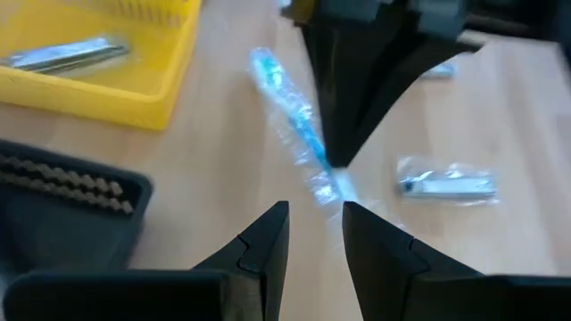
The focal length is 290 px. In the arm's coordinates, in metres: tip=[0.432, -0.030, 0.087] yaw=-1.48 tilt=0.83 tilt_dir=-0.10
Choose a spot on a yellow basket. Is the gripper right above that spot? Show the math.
Yellow basket: pixel (126, 94)
Where the gripper would land: (277, 252)
Gap right in the image ≈ -0.090 m
Gap up in the image ≈ 0.066 m
Image right, in the arm's axes = (cos(yaw), sin(yaw)) = (cos(-1.48), sin(-1.48)) = (0.091, -0.996)
Image up, in the arm's axes = (-sin(yaw), cos(yaw)) = (0.996, 0.091)
Move = gap right × image right + gap up × image up = -0.090 × (0.091, -0.996) + 0.066 × (0.996, 0.091) = (0.058, 0.096) m
Target = tip + move = (0.432, -0.030) + (0.058, 0.096) = (0.490, 0.066) m
Distance to move = √(0.058² + 0.096²) = 0.112 m
Lined up (within 0.02 m)? 0.112 ≥ 0.02, so no
